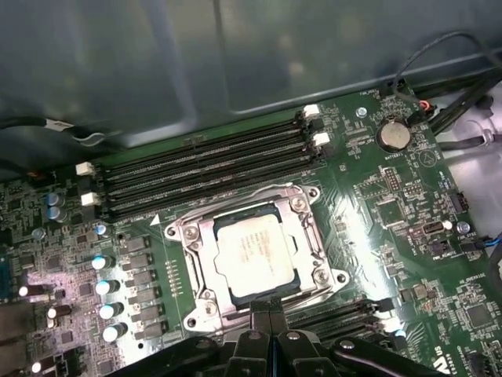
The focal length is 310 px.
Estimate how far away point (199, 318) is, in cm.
18.3
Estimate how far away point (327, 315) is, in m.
0.184
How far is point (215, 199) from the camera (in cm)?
20.2
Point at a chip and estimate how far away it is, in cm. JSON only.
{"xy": [252, 243], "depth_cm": 18.8}
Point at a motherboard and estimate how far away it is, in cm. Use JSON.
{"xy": [326, 206], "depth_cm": 20.3}
